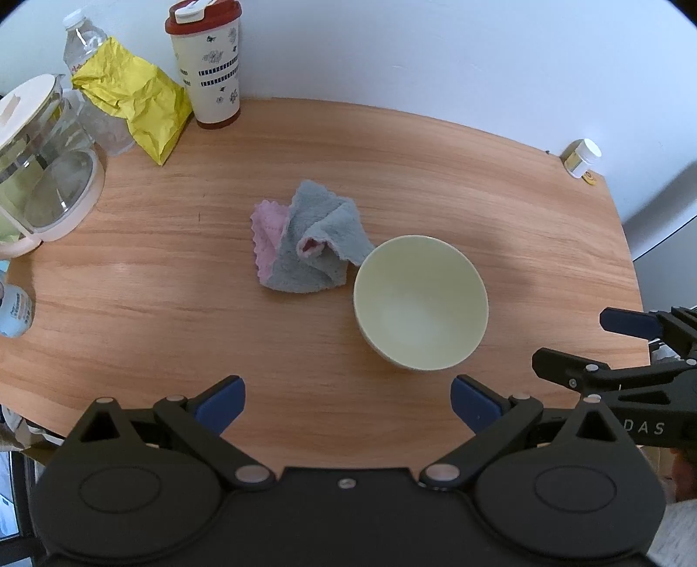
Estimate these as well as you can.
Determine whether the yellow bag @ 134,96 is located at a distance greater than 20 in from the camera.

No

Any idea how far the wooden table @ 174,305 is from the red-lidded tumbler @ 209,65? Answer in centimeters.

27.6

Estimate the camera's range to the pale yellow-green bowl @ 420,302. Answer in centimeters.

29.5

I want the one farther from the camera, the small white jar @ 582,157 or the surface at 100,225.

small white jar @ 582,157

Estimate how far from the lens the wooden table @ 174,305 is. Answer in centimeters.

30.8

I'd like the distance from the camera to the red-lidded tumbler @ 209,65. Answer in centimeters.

27.1

